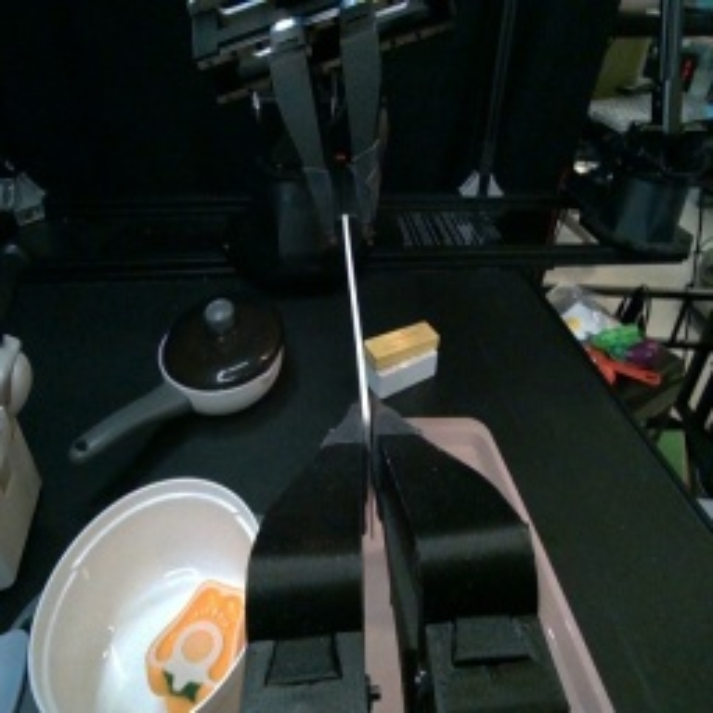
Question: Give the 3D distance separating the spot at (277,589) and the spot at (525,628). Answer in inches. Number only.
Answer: 1.6

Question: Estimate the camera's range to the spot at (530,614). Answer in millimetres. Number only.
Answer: 73

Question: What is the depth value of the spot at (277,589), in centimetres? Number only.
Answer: 7.0

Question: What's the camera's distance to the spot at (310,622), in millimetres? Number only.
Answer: 70

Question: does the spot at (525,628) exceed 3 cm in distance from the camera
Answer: yes

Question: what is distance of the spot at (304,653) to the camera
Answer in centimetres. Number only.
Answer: 7.0

